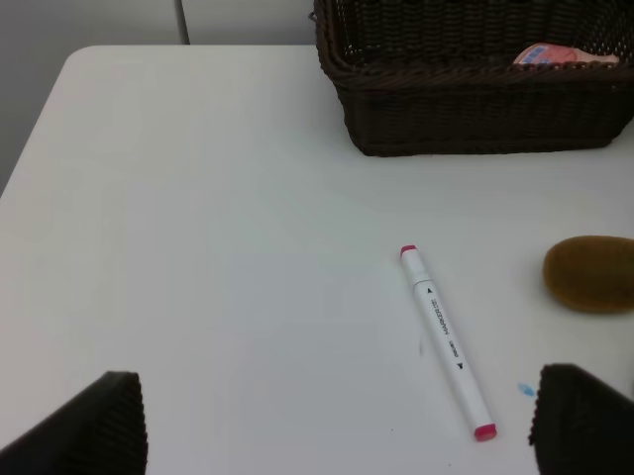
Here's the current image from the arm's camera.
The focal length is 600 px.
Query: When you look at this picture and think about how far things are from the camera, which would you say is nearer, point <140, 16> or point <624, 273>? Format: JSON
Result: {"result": "point <624, 273>"}
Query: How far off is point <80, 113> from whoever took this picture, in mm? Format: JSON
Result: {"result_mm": 599}
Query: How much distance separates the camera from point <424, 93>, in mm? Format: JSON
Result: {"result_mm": 482}
